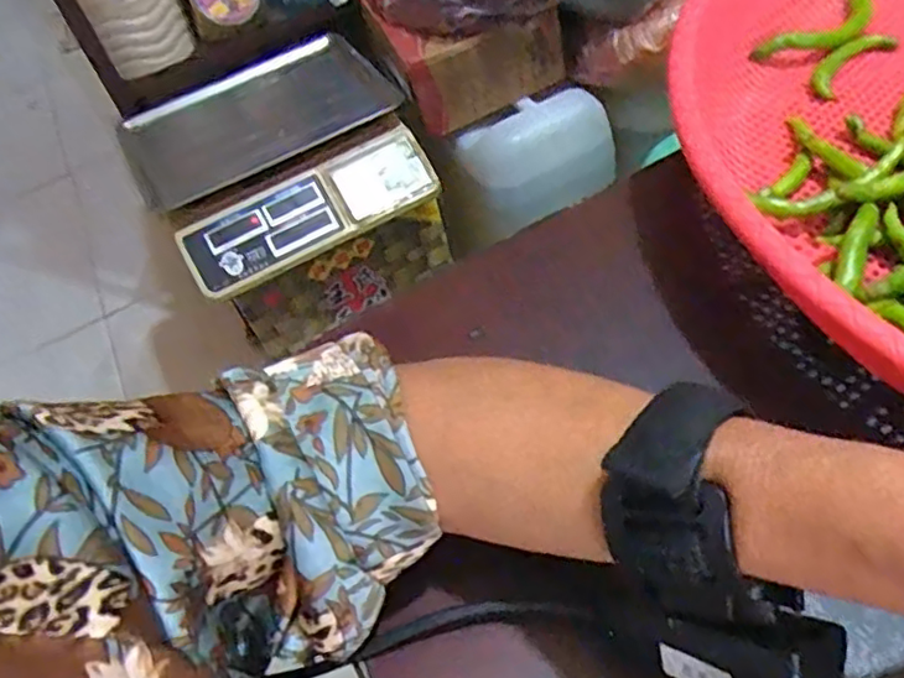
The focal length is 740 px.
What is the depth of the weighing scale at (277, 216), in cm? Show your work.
Edge pixels: (158, 210), (400, 91)
Real size ≈ 36.1 cm
Apparent size = √((400 - 158)² + (210 - 91)²) = 270 px
Distance from the camera = focal length · real size / apparent size = 740 · 36.1 / 270 = 98.9 cm
